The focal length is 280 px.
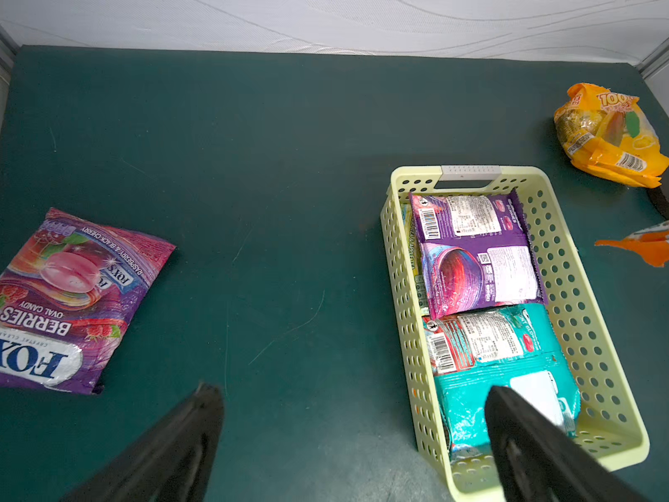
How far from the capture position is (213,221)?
35.2 centimetres

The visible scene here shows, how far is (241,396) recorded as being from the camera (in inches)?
11.71

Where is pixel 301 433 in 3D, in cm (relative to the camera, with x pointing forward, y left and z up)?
(29.3, 3.3, -17.2)

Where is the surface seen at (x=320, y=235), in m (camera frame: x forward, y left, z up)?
(0.361, 0.016, 0.019)

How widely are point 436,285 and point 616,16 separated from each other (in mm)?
651

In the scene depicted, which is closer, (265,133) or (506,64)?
(265,133)

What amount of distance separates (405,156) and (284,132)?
7.09 inches

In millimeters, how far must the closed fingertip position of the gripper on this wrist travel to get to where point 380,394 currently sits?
240

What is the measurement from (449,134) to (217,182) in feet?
1.16

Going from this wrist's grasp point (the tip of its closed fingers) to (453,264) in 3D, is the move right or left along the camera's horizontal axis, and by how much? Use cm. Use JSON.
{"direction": "right", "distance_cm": 12.1}

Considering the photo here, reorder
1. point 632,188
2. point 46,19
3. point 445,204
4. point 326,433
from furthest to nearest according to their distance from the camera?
1. point 632,188
2. point 46,19
3. point 445,204
4. point 326,433

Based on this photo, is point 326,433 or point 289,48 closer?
point 326,433

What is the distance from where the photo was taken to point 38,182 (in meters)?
0.34

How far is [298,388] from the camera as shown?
305mm

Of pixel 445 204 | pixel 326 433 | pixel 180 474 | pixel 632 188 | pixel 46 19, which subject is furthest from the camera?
pixel 632 188

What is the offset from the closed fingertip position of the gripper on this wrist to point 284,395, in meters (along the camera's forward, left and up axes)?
(0.205, 0.058, -0.092)

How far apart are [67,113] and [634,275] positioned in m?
0.82

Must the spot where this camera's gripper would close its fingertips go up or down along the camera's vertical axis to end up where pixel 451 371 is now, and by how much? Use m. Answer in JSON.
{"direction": "down", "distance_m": 0.063}

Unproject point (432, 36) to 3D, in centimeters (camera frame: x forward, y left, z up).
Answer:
(46.2, -17.0, 34.6)

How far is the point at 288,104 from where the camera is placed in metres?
0.42

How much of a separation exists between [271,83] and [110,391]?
407 mm

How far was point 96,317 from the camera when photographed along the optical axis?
11.17 inches

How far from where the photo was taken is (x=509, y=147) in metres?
0.44

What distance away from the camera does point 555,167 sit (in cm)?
44.1

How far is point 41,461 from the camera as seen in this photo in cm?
26.7

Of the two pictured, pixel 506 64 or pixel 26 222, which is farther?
pixel 506 64

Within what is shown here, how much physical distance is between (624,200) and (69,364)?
30.18 inches
